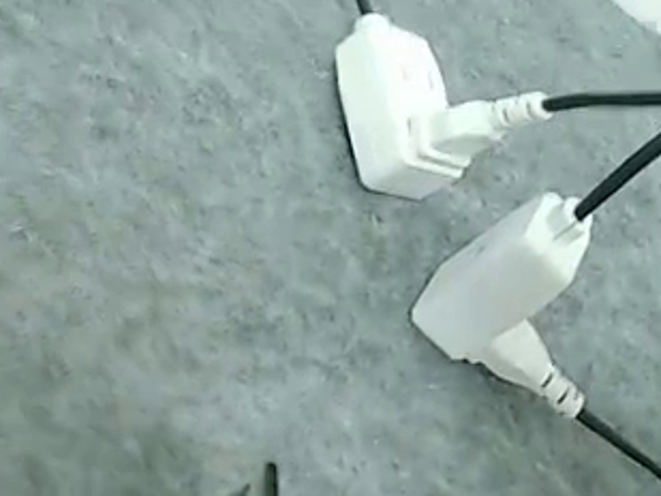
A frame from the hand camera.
The distance from the camera to the spot at column 84, row 50 is 24.3 cm.
A string stretched from the spot at column 84, row 50 to the spot at column 638, row 131 would measure 22.3 cm.
In this image, the depth of the spot at column 638, row 131 is roughly 37.6 cm.
In this image, the depth of the spot at column 242, row 219 is roughly 24.4 cm.
distance from the spot at column 24, row 400 to the spot at column 67, row 150 is roughly 6.3 cm
With the spot at column 140, row 396 set to zero depth, the spot at column 195, row 146 sits at 4.5 cm.
Along the camera's viewing axis, the spot at column 67, row 150 is 22.6 cm out.
The real-world distance between the spot at column 195, row 146 and the spot at column 140, row 396 is approximately 7.2 cm.
